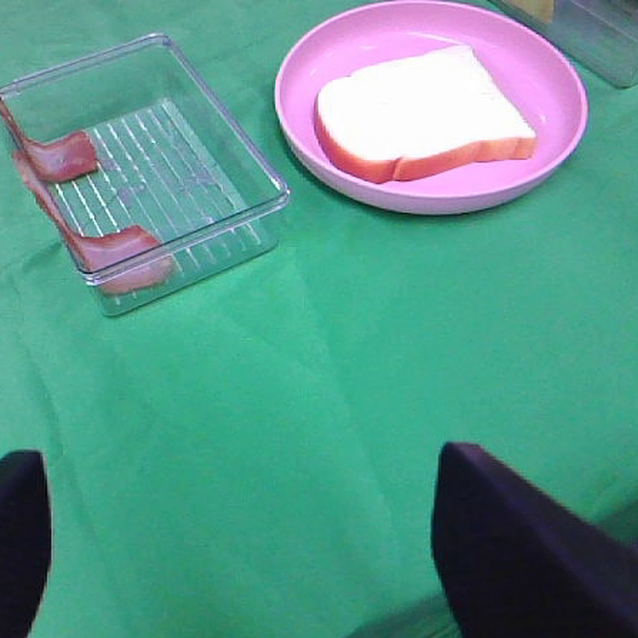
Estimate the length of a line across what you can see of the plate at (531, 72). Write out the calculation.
Real size ≈ 20.8 cm
Opposite edges: (276, 107), (587, 107)
Size in pixels = 587 − 276 = 311 px
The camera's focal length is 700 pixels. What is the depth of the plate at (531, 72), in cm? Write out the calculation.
Depth = focal length × real size / size in pixels = 700 × 20.8 / 311 = 46.8 cm
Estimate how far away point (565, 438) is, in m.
0.37
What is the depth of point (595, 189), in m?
0.47
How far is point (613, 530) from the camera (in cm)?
37.7
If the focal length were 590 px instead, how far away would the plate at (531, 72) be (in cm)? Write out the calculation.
Depth = focal length × real size / size in pixels = 590 × 20.8 / 311 = 39.5 cm
